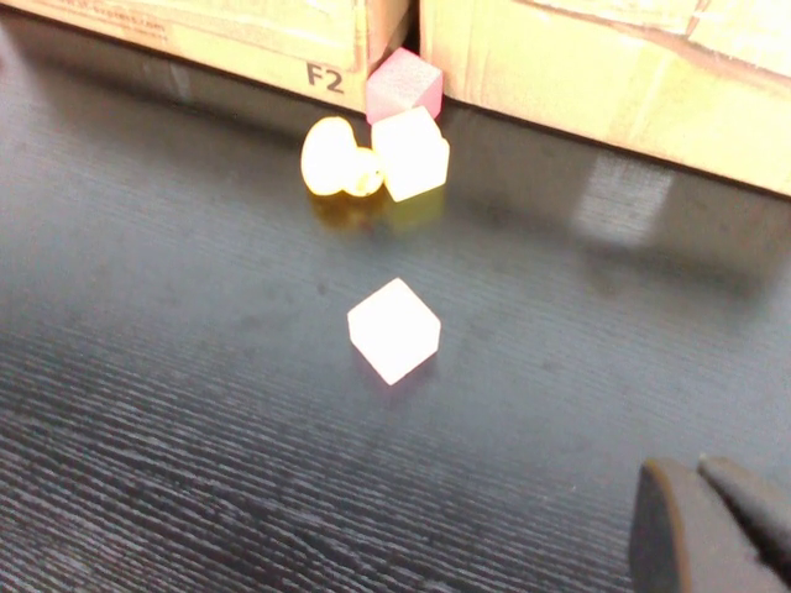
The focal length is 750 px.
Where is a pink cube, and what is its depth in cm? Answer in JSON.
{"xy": [392, 330], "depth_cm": 39.7}
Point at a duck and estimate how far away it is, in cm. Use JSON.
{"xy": [331, 159], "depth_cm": 45.2}
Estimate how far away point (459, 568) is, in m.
0.367
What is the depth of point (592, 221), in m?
0.470
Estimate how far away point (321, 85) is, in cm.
50.4
